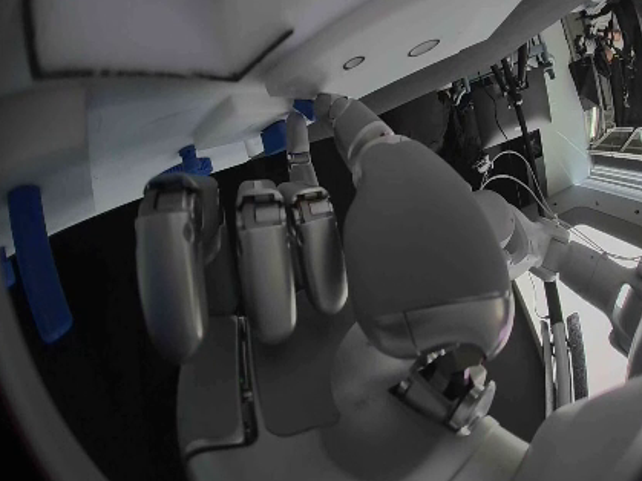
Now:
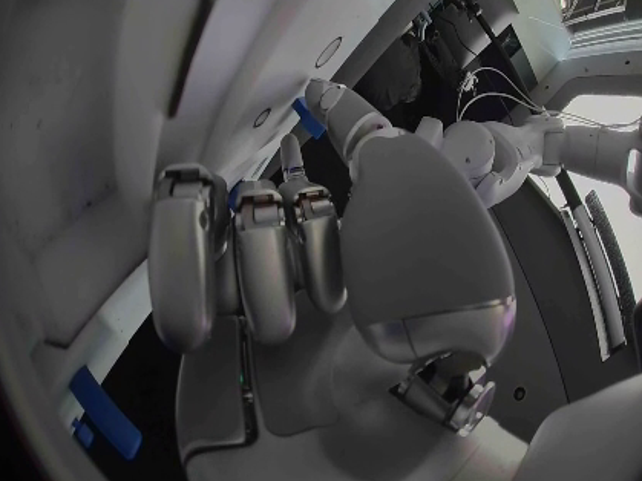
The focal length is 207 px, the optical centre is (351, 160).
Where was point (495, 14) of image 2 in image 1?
[529, 113]
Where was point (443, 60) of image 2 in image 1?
[467, 133]
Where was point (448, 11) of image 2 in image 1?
[491, 88]
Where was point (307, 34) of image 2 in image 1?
[438, 15]
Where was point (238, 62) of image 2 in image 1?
out of view
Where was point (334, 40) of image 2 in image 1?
[434, 42]
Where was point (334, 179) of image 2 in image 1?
[333, 191]
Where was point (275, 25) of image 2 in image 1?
out of view
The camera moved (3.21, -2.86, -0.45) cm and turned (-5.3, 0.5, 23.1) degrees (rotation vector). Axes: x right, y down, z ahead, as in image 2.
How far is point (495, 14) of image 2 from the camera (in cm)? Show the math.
In image 1: (529, 113)
Lens distortion: too large to triangulate
Estimated depth ≈ 114.0 cm
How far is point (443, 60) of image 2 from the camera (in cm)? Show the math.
In image 1: (467, 133)
Lens distortion: too large to triangulate
Estimated depth ≈ 219.0 cm
